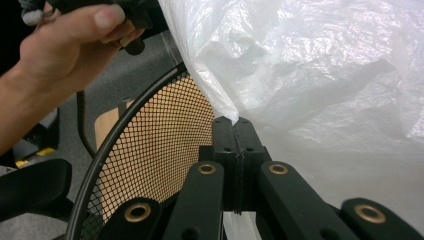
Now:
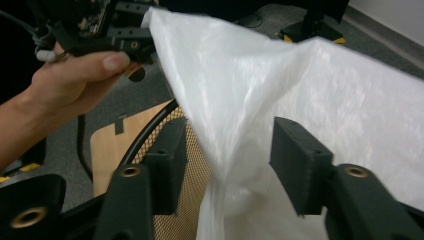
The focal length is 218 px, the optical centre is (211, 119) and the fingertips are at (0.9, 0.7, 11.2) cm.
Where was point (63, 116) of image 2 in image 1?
[60, 93]
